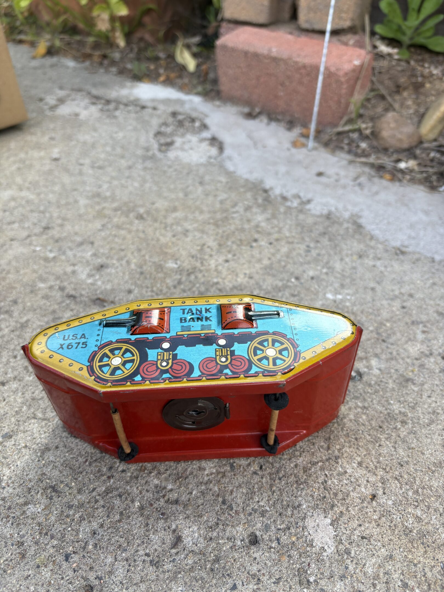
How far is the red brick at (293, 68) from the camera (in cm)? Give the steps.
Edge pixels: (216, 68), (370, 82)
True span ≈ 21.3 cm
Span in the image = √((370 − 216)² + (82 − 68)²) = 155 px
Focal length ≈ 440 px
Distance = focal length × true span / span in the image = 440 × 21.3 / 155 = 60.5 cm
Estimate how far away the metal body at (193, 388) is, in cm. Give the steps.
Edge pixels: (25, 356), (361, 336)
True span ≈ 16.7 cm
Span in the image = √((361 − 25)² + (356 − 336)²) = 337 px
Distance = focal length × true span / span in the image = 440 × 16.7 / 337 = 21.8 cm
